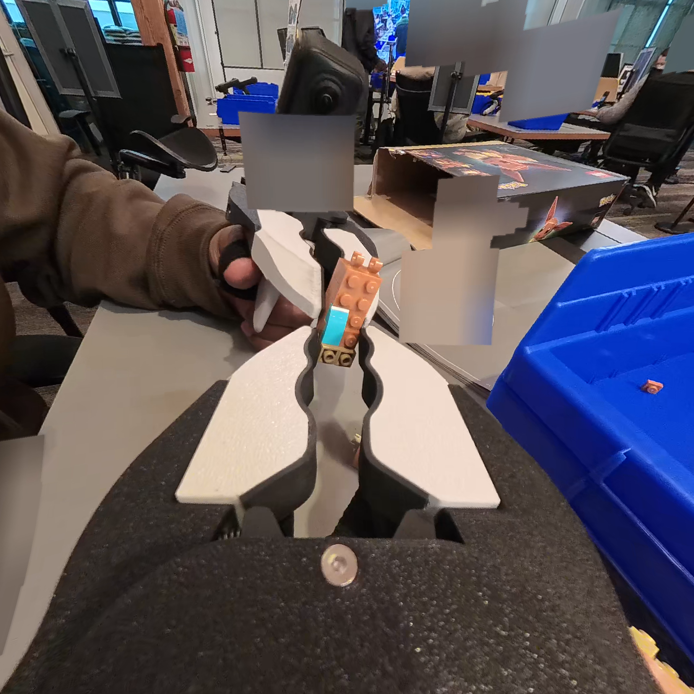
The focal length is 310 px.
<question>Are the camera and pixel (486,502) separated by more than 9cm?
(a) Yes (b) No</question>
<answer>(b)</answer>
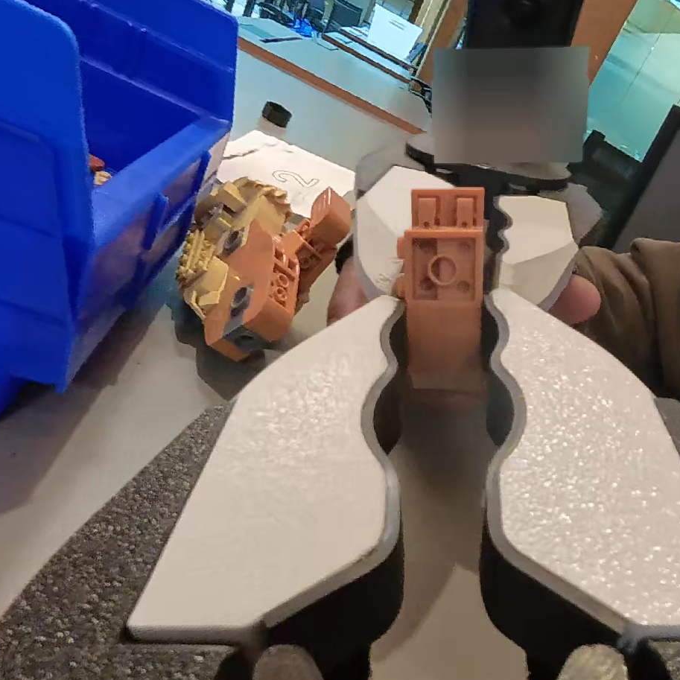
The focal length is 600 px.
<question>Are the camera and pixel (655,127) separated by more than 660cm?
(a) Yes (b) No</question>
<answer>(b)</answer>
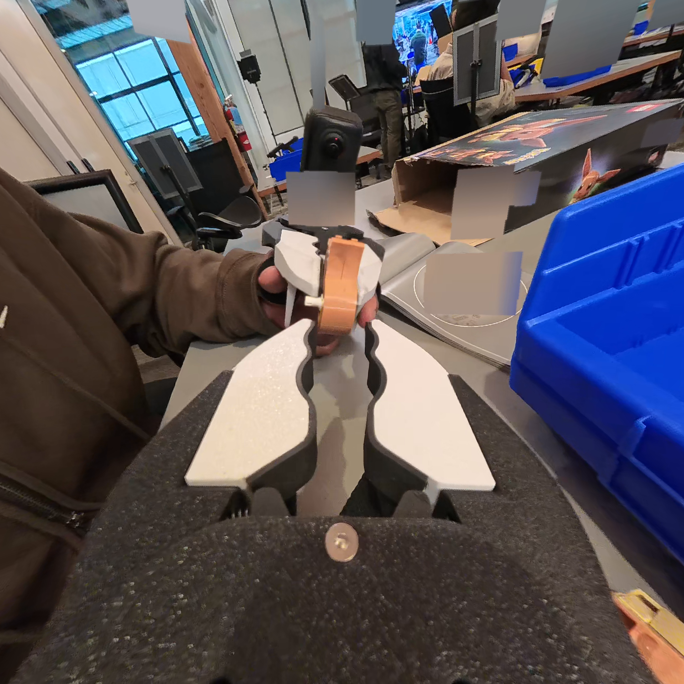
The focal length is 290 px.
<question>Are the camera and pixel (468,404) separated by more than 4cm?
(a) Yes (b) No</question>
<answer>(a)</answer>
